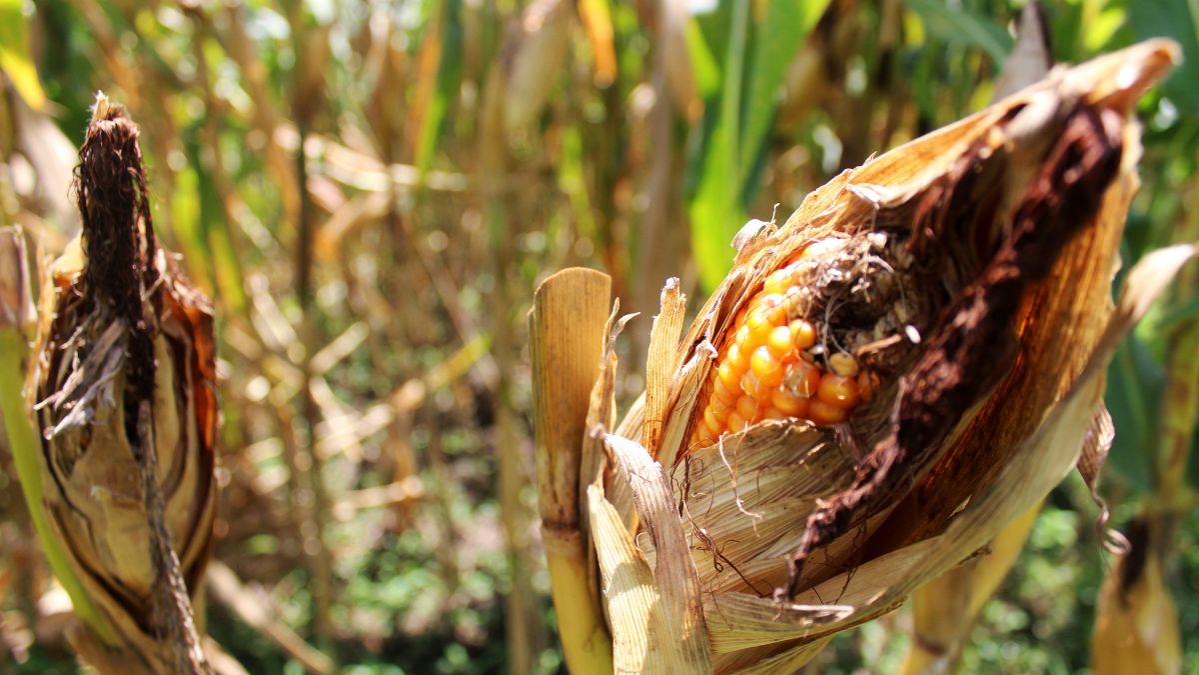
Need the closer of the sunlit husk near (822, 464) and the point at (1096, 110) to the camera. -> The point at (1096, 110)
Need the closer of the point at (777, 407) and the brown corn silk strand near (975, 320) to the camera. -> The brown corn silk strand near (975, 320)
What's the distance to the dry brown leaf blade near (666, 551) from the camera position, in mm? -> 294 mm
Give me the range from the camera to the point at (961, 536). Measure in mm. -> 282 mm
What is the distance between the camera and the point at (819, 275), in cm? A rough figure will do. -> 29 cm
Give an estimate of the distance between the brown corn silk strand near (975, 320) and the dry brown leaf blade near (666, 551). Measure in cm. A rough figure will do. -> 10 cm
